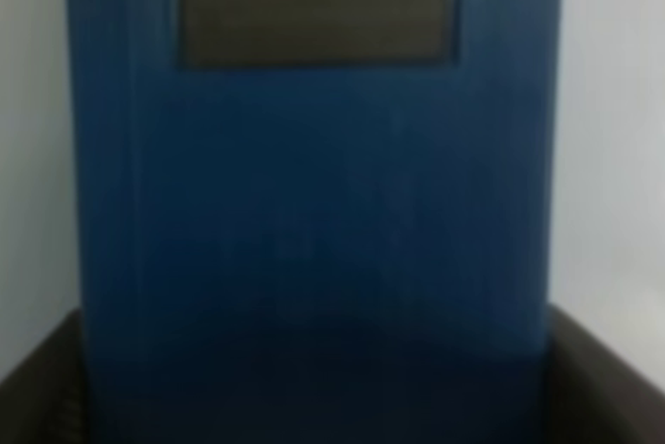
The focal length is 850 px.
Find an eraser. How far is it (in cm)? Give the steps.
Location: (314, 192)
Endpoints: (78, 179), (550, 179)
Apparent size = 550 - 78 = 472 px
Physical size ≈ 5.2 cm
Depth = focal length * physical size / apparent size = 850 * 5.2 / 472 = 9.4 cm
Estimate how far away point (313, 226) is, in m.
0.095
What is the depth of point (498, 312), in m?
0.097
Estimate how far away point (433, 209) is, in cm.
9.5
